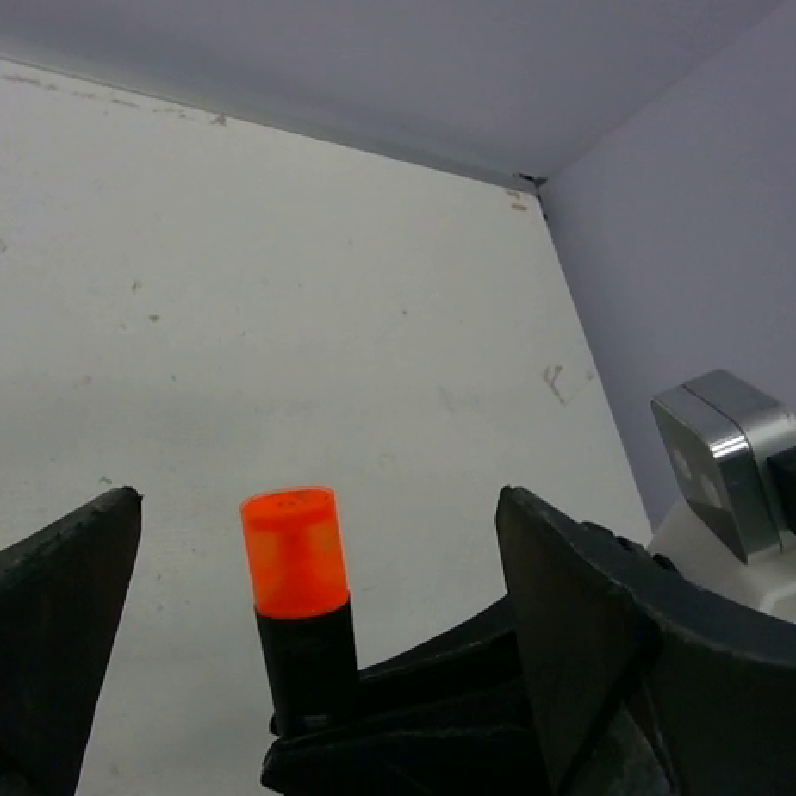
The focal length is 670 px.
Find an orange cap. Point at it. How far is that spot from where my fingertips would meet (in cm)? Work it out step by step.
Where the fingertips would meet: at (326, 498), depth ~ 14.8 cm
Orange cap: at (293, 541), depth ~ 17.7 cm
Ahead = object depth - fingertip depth = 17.7 - 14.8 = 2.9 cm
Right of the fingertips ~ -1.0 cm
Down from the fingertips ~ 1.6 cm
Total distance = sqrt(ahead**2 + right**2 + down**2) = sqrt(2.9**2 + (-1.0)**2 + 1.6**2) = 3.5 cm
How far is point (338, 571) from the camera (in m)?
0.187
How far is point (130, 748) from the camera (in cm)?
37.7
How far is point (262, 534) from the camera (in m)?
0.178
